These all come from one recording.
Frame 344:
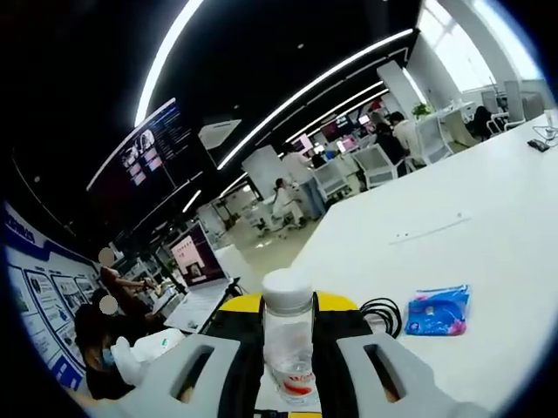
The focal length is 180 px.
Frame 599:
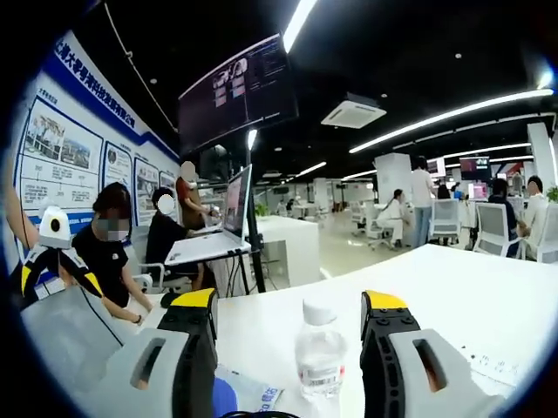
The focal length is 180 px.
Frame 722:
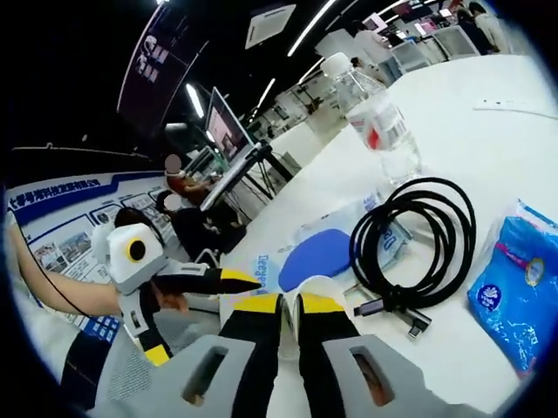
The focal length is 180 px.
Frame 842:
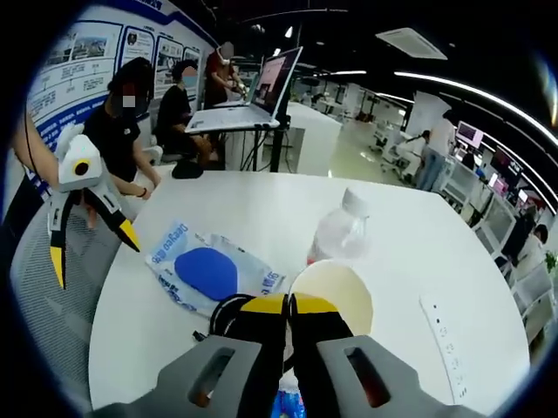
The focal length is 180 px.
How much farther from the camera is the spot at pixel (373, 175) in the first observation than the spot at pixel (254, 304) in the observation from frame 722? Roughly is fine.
2.1 m

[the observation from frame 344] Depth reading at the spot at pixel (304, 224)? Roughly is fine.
4.0 m

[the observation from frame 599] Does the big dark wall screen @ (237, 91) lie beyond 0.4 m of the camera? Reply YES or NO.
YES

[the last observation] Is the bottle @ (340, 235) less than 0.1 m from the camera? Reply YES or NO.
NO

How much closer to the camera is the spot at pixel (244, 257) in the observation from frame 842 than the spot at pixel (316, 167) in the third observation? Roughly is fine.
0.2 m

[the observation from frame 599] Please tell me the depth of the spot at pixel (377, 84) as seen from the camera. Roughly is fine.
2.1 m

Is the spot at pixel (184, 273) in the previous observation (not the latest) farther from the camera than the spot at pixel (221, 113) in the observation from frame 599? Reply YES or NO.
NO

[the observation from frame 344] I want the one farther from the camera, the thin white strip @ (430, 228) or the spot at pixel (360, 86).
The spot at pixel (360, 86)

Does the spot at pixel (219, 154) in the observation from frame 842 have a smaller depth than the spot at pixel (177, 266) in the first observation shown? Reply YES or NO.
NO

